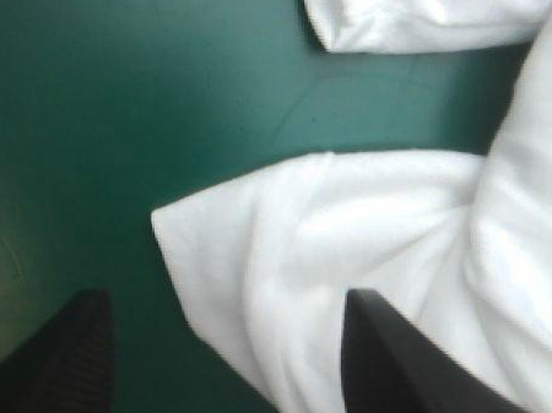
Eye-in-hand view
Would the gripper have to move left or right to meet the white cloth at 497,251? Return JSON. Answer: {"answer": "right"}
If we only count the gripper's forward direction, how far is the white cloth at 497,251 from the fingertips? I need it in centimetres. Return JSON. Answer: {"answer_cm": 3.4}
